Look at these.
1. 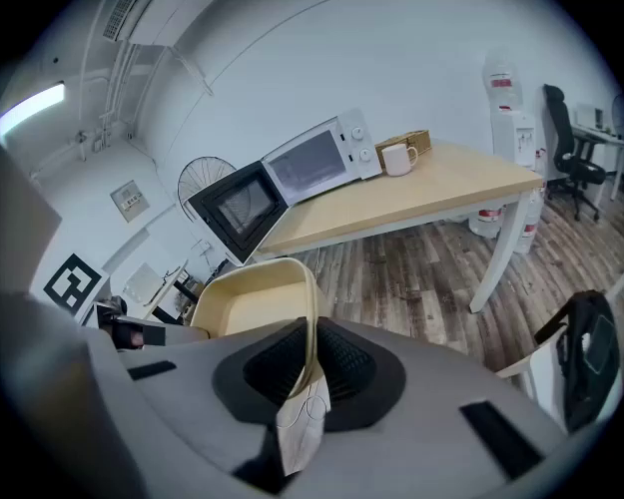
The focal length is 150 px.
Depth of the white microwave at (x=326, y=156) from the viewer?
542 millimeters
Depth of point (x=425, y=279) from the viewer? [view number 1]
893 millimeters
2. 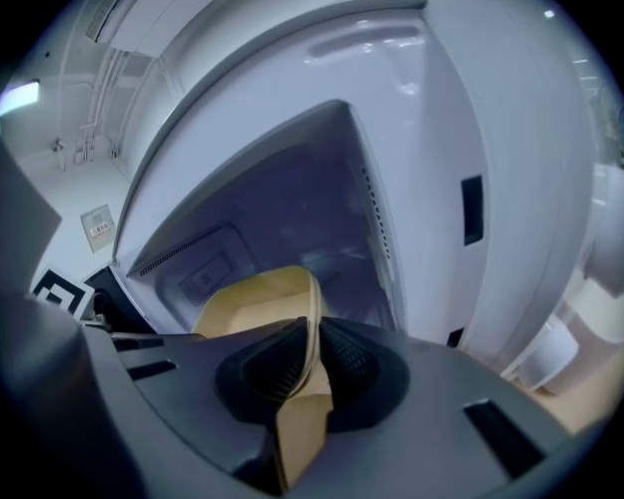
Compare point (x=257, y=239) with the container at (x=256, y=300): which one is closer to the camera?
the container at (x=256, y=300)
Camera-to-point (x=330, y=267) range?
308 millimeters
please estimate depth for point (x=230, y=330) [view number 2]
172 millimeters
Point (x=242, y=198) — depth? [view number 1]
484 millimeters
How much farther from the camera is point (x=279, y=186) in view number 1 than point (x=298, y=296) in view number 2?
480 millimeters
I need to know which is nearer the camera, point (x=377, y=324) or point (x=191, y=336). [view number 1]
point (x=191, y=336)
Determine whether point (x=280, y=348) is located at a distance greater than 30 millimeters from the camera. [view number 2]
yes
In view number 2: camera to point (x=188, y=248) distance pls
242 millimeters
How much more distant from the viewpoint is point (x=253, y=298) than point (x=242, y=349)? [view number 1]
121 millimeters
